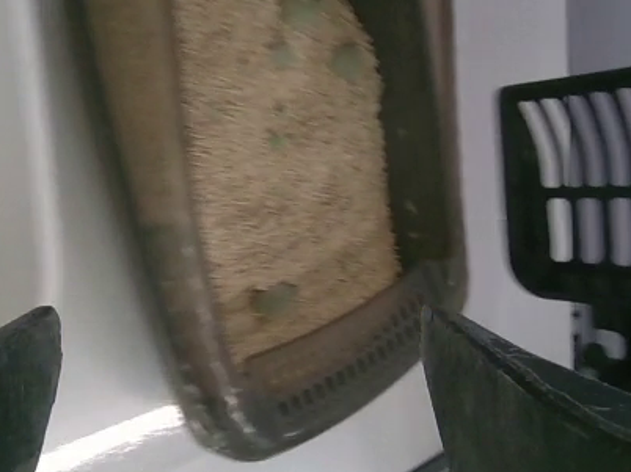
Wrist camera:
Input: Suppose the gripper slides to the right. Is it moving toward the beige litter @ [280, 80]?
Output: yep
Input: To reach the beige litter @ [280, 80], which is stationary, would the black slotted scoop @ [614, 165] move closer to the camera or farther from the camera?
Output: farther
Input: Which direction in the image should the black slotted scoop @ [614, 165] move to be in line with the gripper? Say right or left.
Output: left
